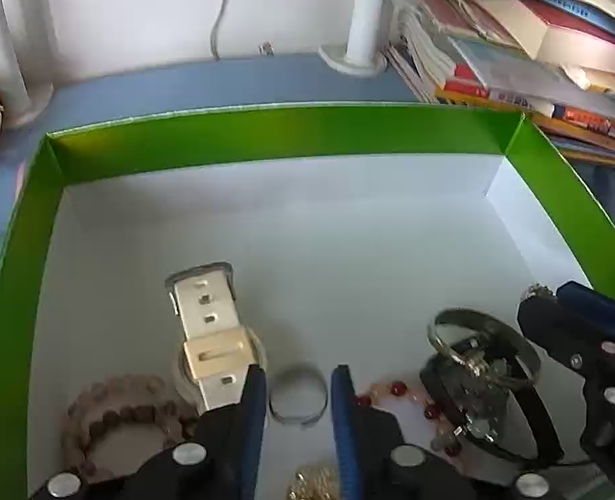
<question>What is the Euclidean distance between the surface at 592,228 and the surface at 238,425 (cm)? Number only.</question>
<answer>20.0</answer>
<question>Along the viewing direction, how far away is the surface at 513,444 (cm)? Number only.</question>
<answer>16.2</answer>
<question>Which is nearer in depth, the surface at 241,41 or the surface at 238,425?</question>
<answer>surface at 238,425</answer>
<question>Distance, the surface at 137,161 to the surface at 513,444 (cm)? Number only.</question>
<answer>23.1</answer>
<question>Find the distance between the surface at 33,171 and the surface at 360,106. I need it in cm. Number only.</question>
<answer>15.9</answer>
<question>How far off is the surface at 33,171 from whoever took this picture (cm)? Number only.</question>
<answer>15.2</answer>
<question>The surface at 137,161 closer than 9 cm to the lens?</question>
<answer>No</answer>
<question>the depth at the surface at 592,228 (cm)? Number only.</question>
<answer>18.2</answer>
